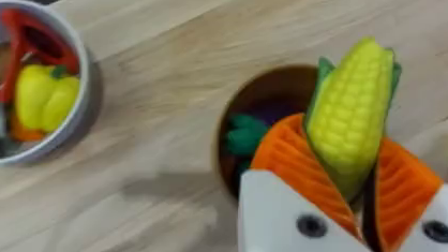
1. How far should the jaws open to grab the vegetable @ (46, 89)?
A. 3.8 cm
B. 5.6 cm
B. 5.6 cm
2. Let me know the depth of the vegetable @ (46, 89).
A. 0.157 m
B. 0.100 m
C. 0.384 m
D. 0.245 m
C. 0.384 m
